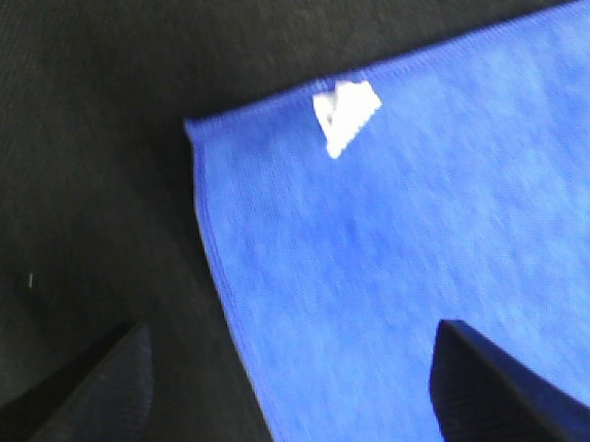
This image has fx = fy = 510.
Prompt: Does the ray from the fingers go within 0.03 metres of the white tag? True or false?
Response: False.

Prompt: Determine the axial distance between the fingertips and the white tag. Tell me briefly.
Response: About 0.100 metres, forward only.

